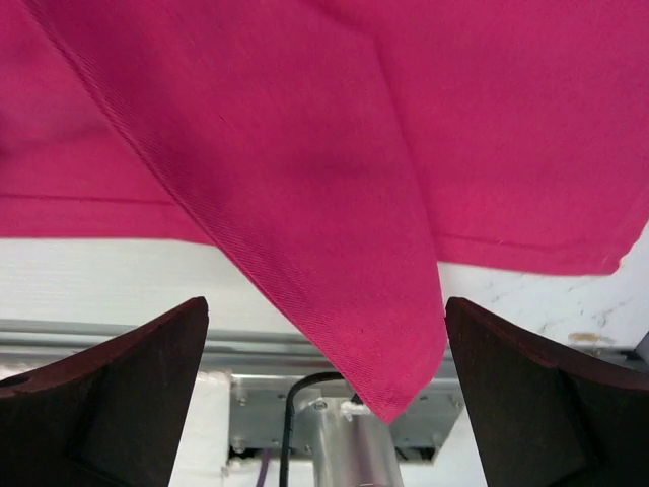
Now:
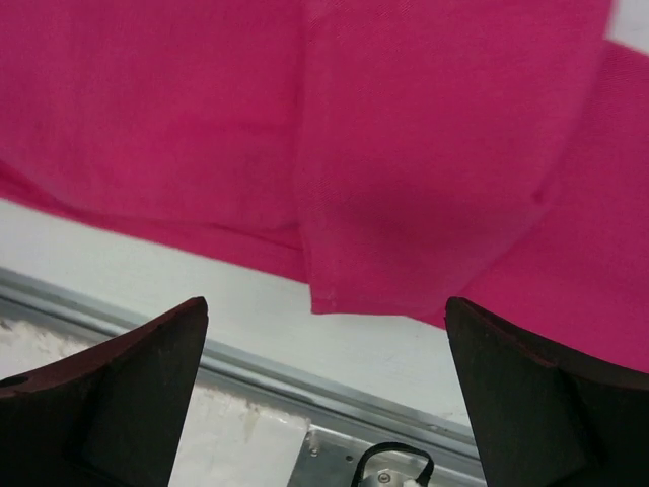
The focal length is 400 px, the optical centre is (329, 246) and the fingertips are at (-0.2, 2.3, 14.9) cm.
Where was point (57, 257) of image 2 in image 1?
out of view
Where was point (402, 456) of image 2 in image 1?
[333, 382]
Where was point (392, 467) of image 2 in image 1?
[326, 393]
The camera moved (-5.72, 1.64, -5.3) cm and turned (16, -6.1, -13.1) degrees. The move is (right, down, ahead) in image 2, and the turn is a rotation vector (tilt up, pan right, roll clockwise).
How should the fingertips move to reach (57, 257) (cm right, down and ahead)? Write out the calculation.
Match in image 1: out of view, so can't triangulate
Estimated depth: about 30.5 cm
Right of the camera: about -21.0 cm
Down from the camera: about 0.8 cm
From the fingertips = (right, down, depth) - fingertips = (-21.0, 0.8, 30.5) - (-0.2, 2.3, 14.9) = (-20.8, -1.5, 15.6) cm
Would closing now pinch that exact spot? no
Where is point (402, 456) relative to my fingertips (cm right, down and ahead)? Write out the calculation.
Match in image 1: (333, 382)
Lens distortion: small
Corrected for the turn = (333, 382) rotated by (-16, 6.1, 13.1) degrees = (330, 525)
Parallax in x = 330 - 402 = -72 px
Pixels from centre = 330 - 329 = 1 px
Depth = (focal length * move right - pixels from centre * move ahead) / parallax = (400 * (-5.72) - 1 * (-5.3)) / (-72) = (-2288 - (-5.3)) / (-72) = -2282.7 / (-72) = 31.7 cm
Right of the camera: about 5.8 cm
Down from the camera: about 16.8 cm
From the fingertips = (right, down, depth) - fingertips = (5.8, 16.8, 31.7) - (-0.2, 2.3, 14.9) = (6.0, 14.5, 16.8) cm
Would closing now pinch that exact spot? no
